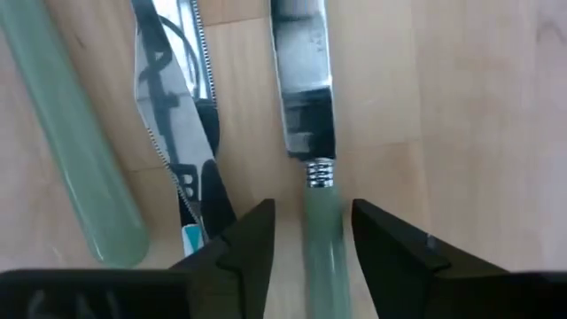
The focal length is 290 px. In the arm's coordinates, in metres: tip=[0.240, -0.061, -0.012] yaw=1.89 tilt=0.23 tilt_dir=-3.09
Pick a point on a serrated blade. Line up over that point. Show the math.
Serrated blade: pixel (169, 114)
Spot straight below the gripper: (312, 209)
Error right in the image ≈ -0.050 m
Error up in the image ≈ 0.034 m
Image right, in the arm's axes = (cos(yaw), sin(yaw)) = (cos(1.89), sin(1.89)) = (-0.314, 0.949)
Image up, in the arm's axes = (-sin(yaw), cos(yaw)) = (-0.949, -0.314)
Move = error right * image right + error up * image up = -0.050 * (-0.314, 0.949) + 0.034 * (-0.949, -0.314) = (-0.017, -0.058) m
New position = tip + move = (0.240, -0.061) + (-0.017, -0.058) = (0.223, -0.119) m
Length of the move = sqrt((-0.017)^2 + (-0.058)^2) = 0.060 m
Already lined up (within 0.02 m)? 0.060 >= 0.02, so no
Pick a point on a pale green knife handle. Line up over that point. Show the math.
Pale green knife handle: pixel (321, 245)
Spot straight below the gripper: (312, 209)
Error right in the image ≈ 0.003 m
Error up in the image ≈ -0.013 m
Image right, in the arm's axes = (cos(yaw), sin(yaw)) = (cos(1.89), sin(1.89)) = (-0.314, 0.949)
Image up, in the arm's axes = (-sin(yaw), cos(yaw)) = (-0.949, -0.314)
Move = error right * image right + error up * image up = 0.003 * (-0.314, 0.949) + (-0.013) * (-0.949, -0.314) = (0.011, 0.007) m
New position = tip + move = (0.240, -0.061) + (0.011, 0.007) = (0.251, -0.054) m
Length of the move = sqrt(0.011^2 + 0.007^2) = 0.013 m
Already lined up (within 0.02 m)? 0.013 < 0.02, so yes
